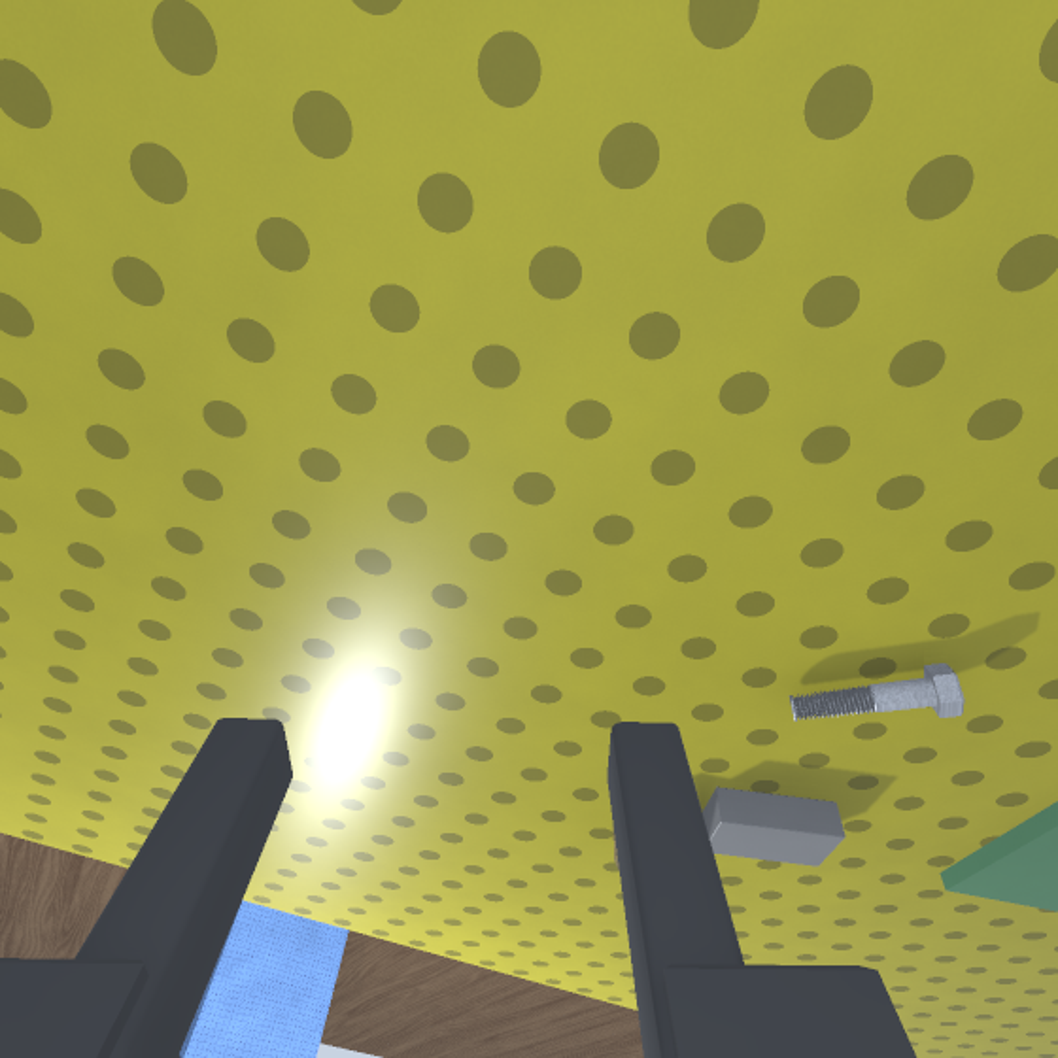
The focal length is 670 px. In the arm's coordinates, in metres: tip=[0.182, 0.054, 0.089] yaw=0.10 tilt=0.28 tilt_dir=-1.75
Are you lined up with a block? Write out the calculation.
Block: pixel (771, 826)
Where the gripper would land: (519, 378)
Offset right in the picture ~ 0.110 m
Offset up in the picture ~ -0.202 m
Picture right, in the arm's axes = (cos(yaw), sin(yaw)) = (cos(0.10), sin(0.10)) = (0.995, 0.100)
Picture up, in the arm's axes = (-sin(yaw), cos(yaw)) = (-0.100, 0.995)
Move = offset right * picture right + offset up * picture up = 0.110 * (0.995, 0.100) + (-0.202) * (-0.100, 0.995) = (0.130, -0.190) m
Goal = tip + move = (0.182, 0.054) + (0.130, -0.190) = (0.312, -0.136) m
Distance to move = sqrt(0.130**2 + (-0.190)**2) = 0.230 m
Lined up (within 0.02 m)? 0.230 >= 0.02, so no
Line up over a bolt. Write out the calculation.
Bolt: pixel (888, 696)
Where the gripper would land: (519, 378)
Offset right in the picture ~ 0.130 m
Offset up in the picture ~ -0.110 m
Picture right, in the arm's axes = (cos(yaw), sin(yaw)) = (cos(0.10), sin(0.10)) = (0.995, 0.100)
Picture up, in the arm's axes = (-sin(yaw), cos(yaw)) = (-0.100, 0.995)
Move = offset right * picture right + offset up * picture up = 0.130 * (0.995, 0.100) + (-0.110) * (-0.100, 0.995) = (0.140, -0.096) m
Goal = tip + move = (0.182, 0.054) + (0.140, -0.096) = (0.322, -0.042) m
Distance to move = sqrt(0.140**2 + (-0.096)**2) = 0.170 m
Lined up to begin with (within 0.02 m)? 0.170 >= 0.02, so no
